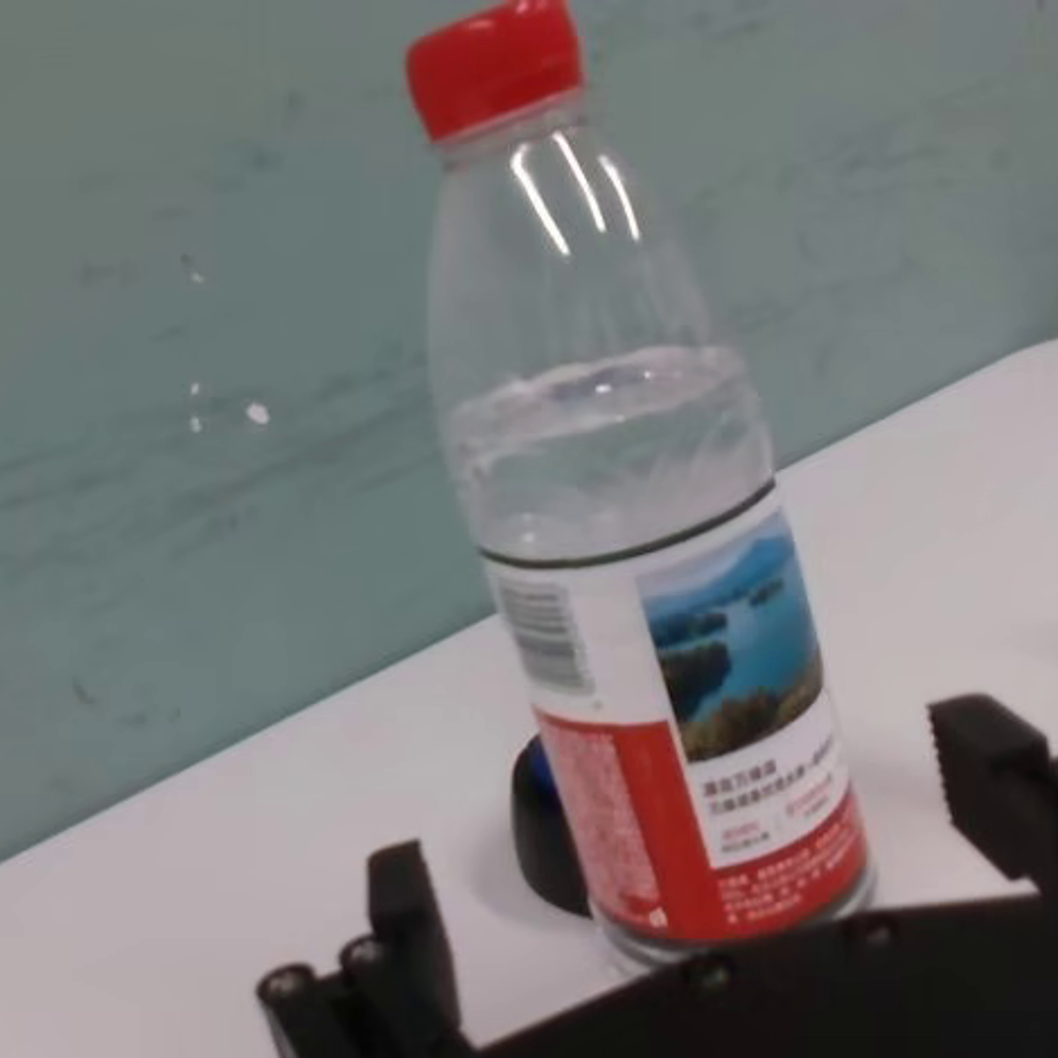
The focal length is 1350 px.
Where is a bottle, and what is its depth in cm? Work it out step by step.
Pixel: (603, 434)
Endpoints: (467, 523), (766, 429)
Apparent size = sqrt((766 - 467)^2 + (523 - 429)^2) = 313 px
Physical size ≈ 6.2 cm
Distance from the camera = focal length * physical size / apparent size = 1350 * 6.2 / 313 = 26.7 cm
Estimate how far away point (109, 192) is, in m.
0.504
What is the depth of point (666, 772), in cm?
27.2
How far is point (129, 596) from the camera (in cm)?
52.9
